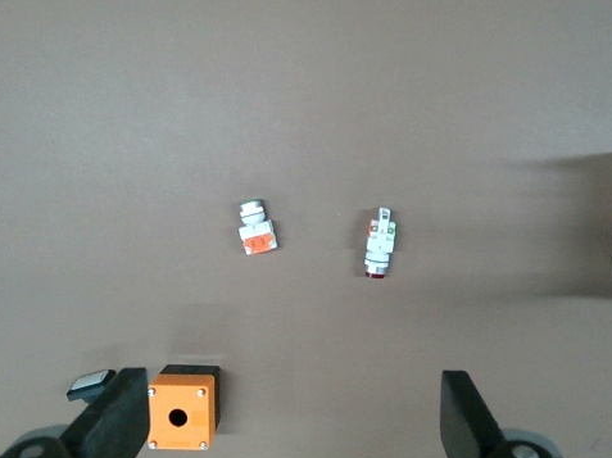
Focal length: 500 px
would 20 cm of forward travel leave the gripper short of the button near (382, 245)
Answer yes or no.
yes
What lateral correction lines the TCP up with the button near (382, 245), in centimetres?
right by 7.6 cm
